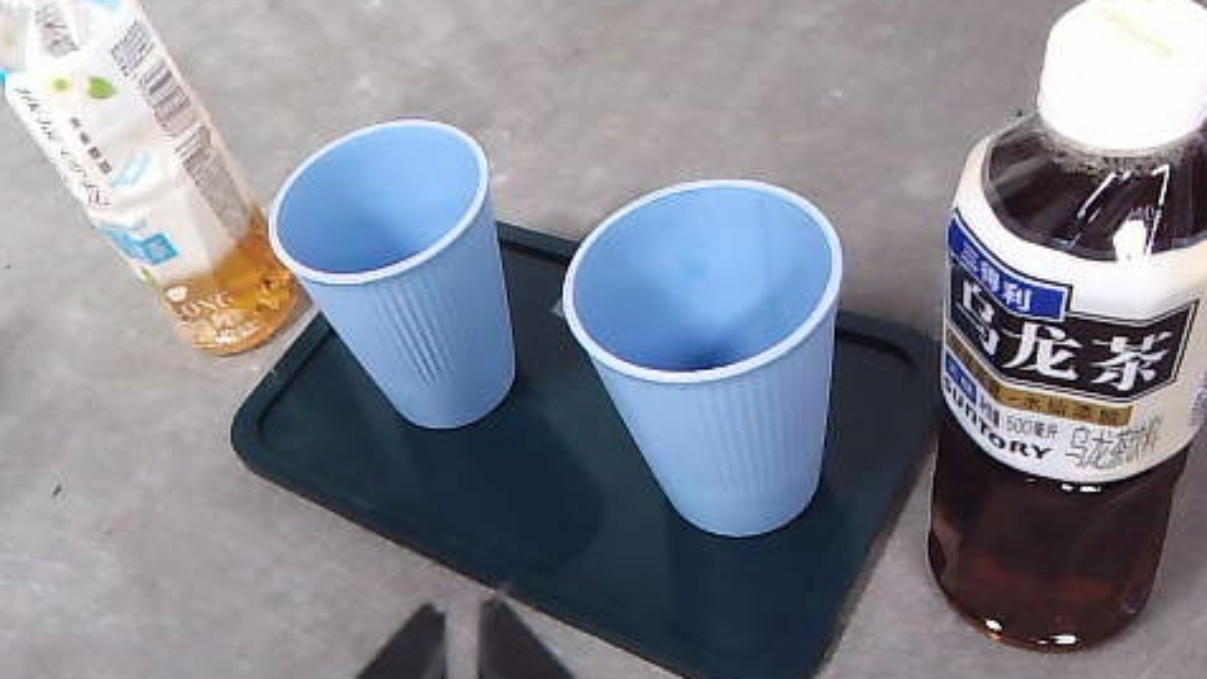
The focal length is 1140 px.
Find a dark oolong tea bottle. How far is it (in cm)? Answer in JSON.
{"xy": [1094, 340], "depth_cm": 24.6}
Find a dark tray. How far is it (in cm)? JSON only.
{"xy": [589, 525], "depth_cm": 42.2}
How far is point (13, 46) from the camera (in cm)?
41.5
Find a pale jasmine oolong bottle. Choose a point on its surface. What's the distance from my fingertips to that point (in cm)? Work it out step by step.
Where the fingertips would meet: at (465, 640), depth ≈ 12.3 cm
Pale jasmine oolong bottle: at (128, 153), depth ≈ 44.9 cm
Forward = object depth - fingertip depth = 44.9 - 12.3 = 32.6 cm
Right of the fingertips ≈ -13.0 cm
Down from the fingertips ≈ -11.3 cm
Distance = sqrt(forward^2 + right^2 + down^2) = sqrt(32.6^2 + (-13.0)^2 + (-11.3)^2) = 36.9 cm
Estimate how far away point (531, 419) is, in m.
0.460
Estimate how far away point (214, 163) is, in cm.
48.5
